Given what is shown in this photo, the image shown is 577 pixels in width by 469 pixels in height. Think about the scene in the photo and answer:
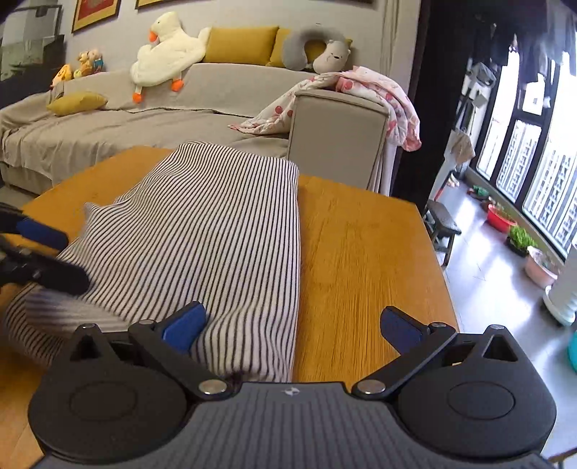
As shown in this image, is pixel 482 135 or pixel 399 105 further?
pixel 482 135

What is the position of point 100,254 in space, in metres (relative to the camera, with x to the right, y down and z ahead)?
(-0.138, 0.006, 0.159)

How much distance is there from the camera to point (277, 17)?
108.8 centimetres

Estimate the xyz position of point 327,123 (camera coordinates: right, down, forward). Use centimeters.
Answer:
(8.8, -30.0, 61.3)

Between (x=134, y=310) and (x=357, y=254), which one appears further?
(x=357, y=254)

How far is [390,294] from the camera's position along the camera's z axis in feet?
0.72

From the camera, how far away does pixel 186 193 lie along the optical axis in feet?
0.66

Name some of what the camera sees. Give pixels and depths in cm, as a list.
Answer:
- small stool (441, 223): 115.1 cm
- grey sofa (180, 118): 99.5 cm
- pink blanket (360, 90): 64.5 cm

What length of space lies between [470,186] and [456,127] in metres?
2.13

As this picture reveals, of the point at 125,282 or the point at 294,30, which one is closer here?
the point at 125,282

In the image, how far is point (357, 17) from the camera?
1.01 m

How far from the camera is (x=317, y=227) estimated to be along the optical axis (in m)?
0.29

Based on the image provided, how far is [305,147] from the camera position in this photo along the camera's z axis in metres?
0.66

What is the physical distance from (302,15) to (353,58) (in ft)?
1.26

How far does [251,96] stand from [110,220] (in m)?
1.20

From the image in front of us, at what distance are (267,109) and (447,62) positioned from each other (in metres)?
0.79

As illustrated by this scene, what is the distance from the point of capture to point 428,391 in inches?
1.97

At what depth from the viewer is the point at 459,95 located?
87.6cm
